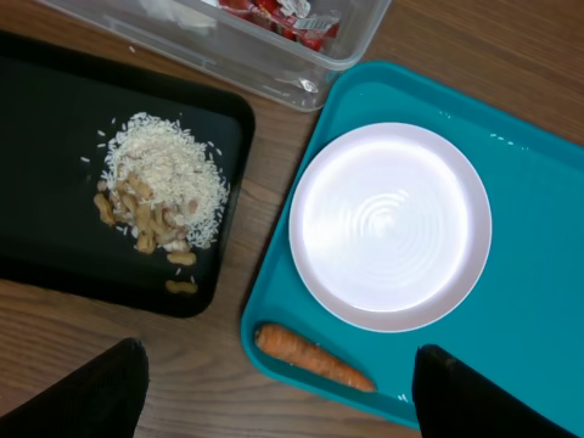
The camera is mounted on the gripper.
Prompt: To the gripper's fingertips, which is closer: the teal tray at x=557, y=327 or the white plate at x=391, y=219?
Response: the white plate

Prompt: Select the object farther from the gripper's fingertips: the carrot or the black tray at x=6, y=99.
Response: the black tray

